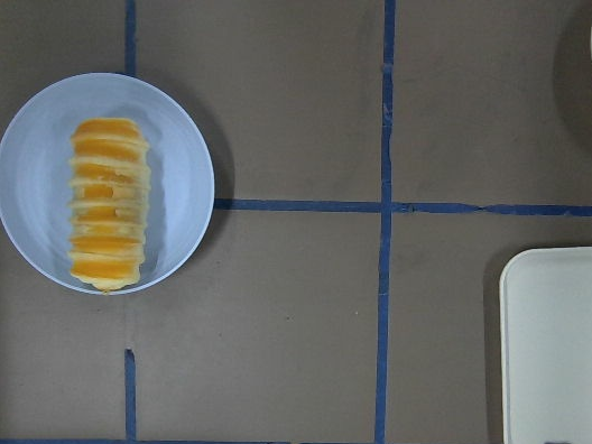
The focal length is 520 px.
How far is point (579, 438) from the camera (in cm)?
51.4
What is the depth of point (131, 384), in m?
0.508
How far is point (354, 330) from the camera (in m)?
0.507
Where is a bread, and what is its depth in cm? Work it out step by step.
Location: (109, 202)
Edges: (108, 292), (111, 118)
Apparent size = sqrt((111 - 108)^2 + (292 - 118)^2) = 174 px
Real size: about 15.3 cm
Distance = focal length * real size / apparent size = 520 * 15.3 / 174 = 45.7 cm
